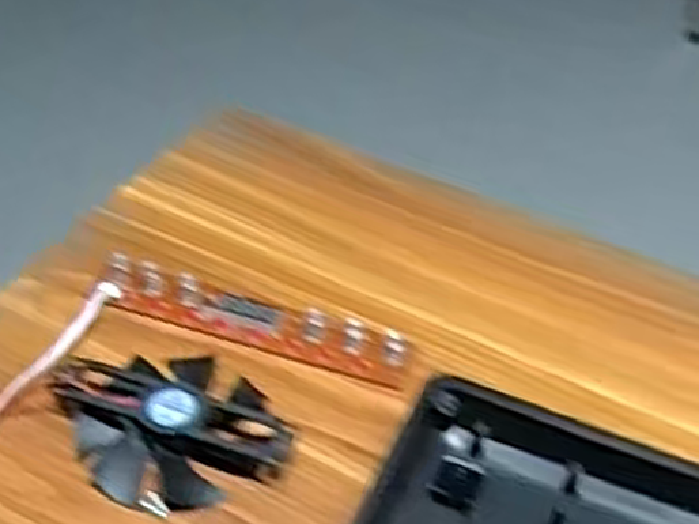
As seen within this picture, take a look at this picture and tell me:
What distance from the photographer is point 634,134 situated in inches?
101.08

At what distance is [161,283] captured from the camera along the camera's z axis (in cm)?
66.4

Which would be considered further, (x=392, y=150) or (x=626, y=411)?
(x=392, y=150)

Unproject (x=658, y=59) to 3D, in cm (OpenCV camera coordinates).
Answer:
(71.1, -46.5, 251.0)

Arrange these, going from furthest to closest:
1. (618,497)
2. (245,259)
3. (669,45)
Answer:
(669,45)
(245,259)
(618,497)

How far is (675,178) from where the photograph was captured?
2.54 meters

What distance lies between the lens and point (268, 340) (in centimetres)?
64.5

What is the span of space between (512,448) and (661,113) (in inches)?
83.68

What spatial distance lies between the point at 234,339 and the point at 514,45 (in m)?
2.11

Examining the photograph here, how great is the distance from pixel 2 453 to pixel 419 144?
213.2 cm

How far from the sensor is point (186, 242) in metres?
0.70

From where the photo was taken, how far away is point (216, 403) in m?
0.59

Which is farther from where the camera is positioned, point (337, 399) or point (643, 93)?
point (643, 93)

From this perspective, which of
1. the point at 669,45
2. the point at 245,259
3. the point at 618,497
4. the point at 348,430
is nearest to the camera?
the point at 618,497

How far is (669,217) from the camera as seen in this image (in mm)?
2550

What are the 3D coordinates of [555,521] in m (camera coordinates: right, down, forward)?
(0.099, 0.125, 0.516)

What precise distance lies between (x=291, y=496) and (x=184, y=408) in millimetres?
75

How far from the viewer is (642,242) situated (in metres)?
2.57

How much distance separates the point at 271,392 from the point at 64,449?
4.69 inches

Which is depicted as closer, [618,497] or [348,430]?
[618,497]

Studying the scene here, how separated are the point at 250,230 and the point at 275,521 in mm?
225

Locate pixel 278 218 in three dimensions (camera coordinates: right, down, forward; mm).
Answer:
(-48, -29, 721)

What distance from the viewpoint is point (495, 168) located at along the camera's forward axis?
103.23 inches
